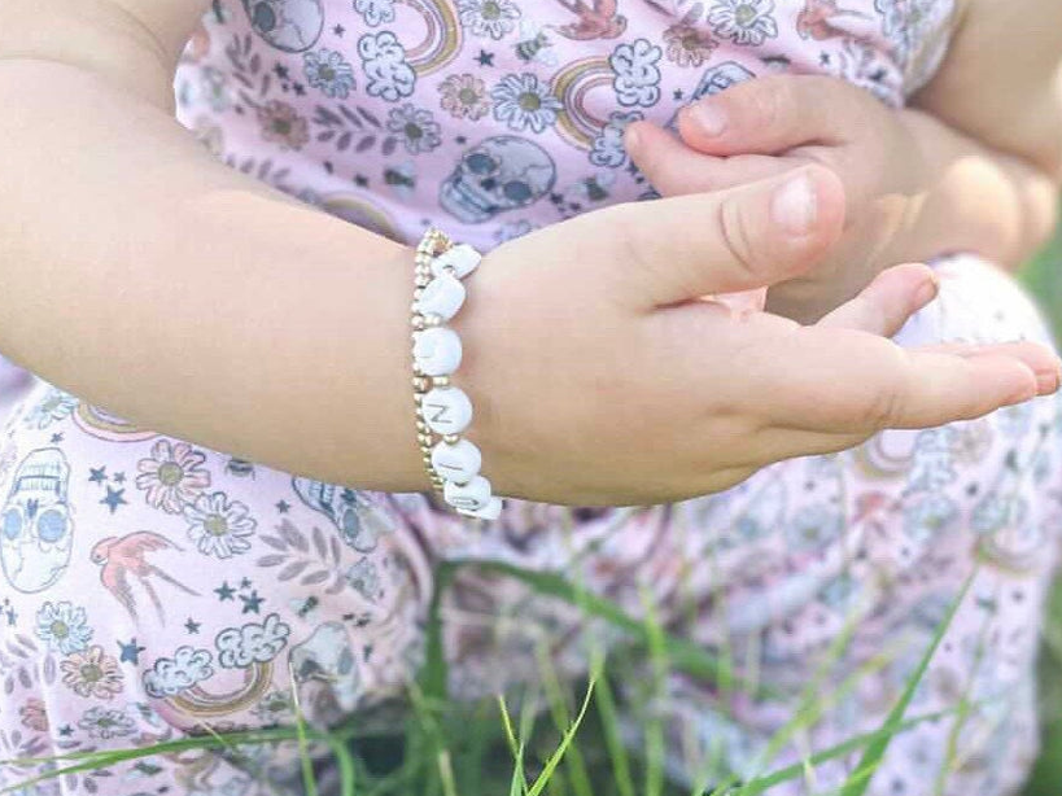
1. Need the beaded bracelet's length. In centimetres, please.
4 cm
